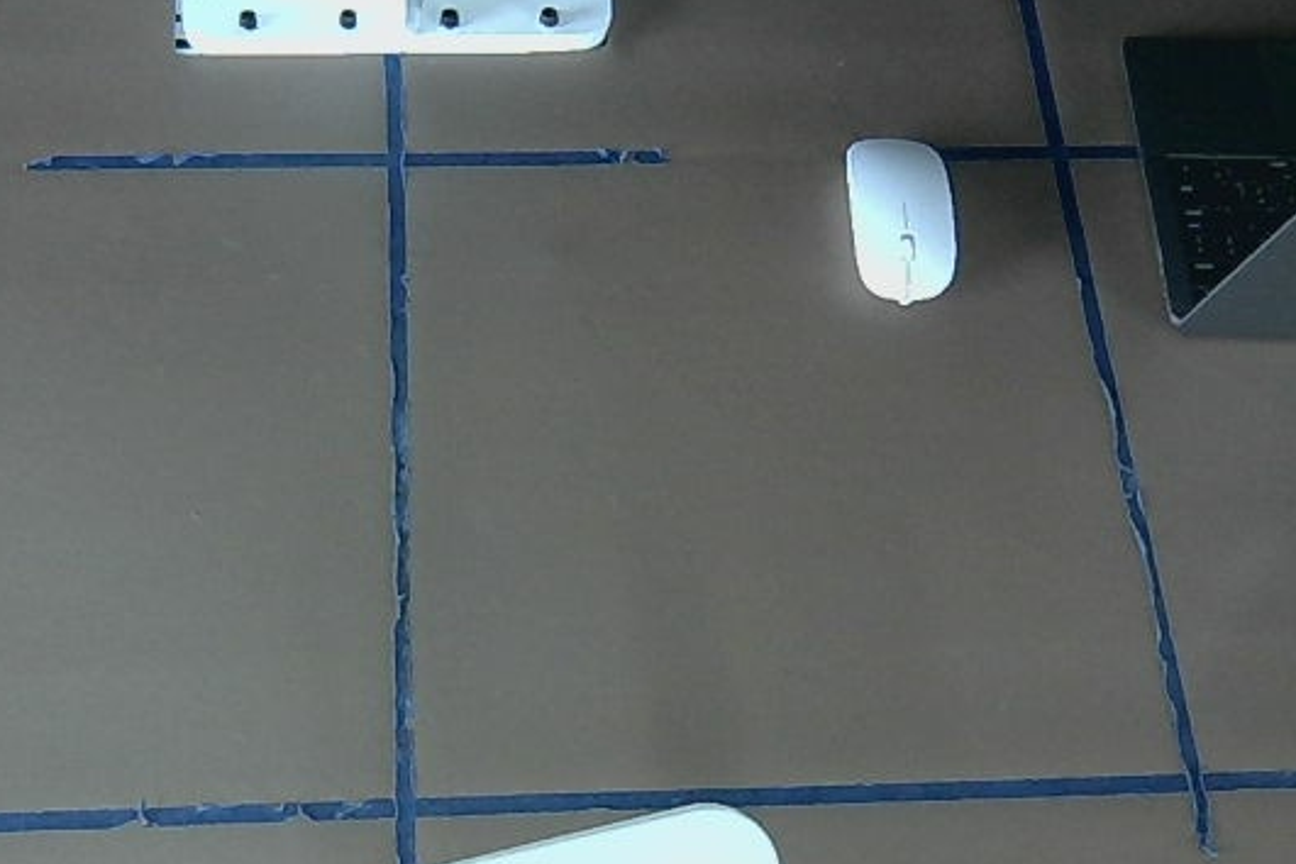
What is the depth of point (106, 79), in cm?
101.4
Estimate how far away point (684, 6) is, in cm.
106.1
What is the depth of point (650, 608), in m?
0.88
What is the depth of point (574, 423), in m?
0.93
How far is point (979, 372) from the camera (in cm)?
96.1
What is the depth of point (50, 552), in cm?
88.4
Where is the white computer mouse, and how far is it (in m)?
(899, 191), 0.975 m
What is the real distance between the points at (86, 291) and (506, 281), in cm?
23.8
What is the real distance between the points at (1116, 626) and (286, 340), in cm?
47.6
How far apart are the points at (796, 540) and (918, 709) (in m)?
0.11
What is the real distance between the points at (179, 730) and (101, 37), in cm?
45.0
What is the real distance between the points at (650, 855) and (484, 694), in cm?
38.8
